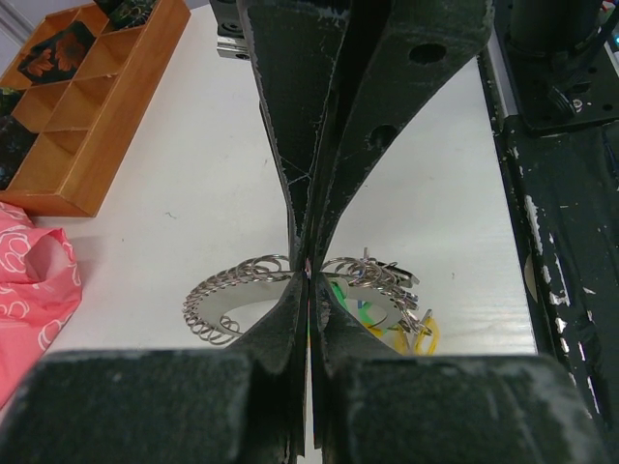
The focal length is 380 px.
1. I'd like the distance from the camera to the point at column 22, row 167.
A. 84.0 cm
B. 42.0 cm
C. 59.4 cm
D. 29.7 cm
B. 42.0 cm
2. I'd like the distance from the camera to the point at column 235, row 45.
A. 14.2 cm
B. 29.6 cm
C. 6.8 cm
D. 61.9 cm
A. 14.2 cm
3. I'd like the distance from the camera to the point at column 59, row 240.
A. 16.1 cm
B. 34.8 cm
B. 34.8 cm
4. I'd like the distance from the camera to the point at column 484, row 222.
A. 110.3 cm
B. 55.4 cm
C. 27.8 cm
C. 27.8 cm
